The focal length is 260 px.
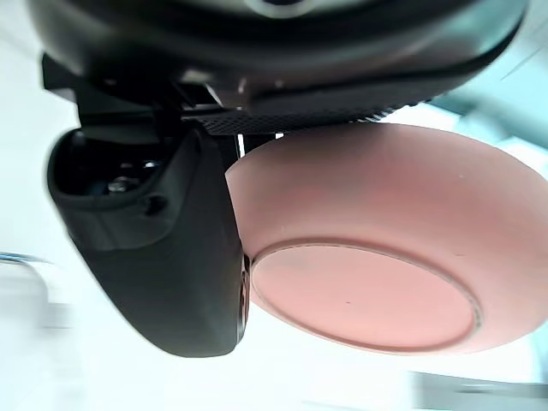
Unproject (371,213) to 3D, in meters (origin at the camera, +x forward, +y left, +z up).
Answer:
(0.077, -0.027, -0.001)

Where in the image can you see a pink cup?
(376,256)

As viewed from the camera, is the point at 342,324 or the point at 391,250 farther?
the point at 342,324

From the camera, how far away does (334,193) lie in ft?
0.27

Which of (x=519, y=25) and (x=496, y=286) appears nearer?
(x=519, y=25)

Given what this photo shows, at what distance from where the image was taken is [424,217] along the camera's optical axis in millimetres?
75

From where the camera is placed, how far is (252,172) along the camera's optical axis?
9.5cm

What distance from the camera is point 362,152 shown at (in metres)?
0.08

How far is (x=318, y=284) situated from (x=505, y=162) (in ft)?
0.25

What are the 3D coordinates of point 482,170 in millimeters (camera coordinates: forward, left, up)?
(76, -59, 11)

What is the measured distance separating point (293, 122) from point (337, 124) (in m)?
0.02

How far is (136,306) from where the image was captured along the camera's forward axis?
63 mm

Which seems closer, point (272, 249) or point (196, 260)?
point (196, 260)

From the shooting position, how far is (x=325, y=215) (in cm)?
8.2

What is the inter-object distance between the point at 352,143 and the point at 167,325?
76mm

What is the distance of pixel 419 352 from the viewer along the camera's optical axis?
0.436 feet

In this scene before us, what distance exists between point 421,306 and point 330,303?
1.47 inches

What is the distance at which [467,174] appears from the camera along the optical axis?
75 mm
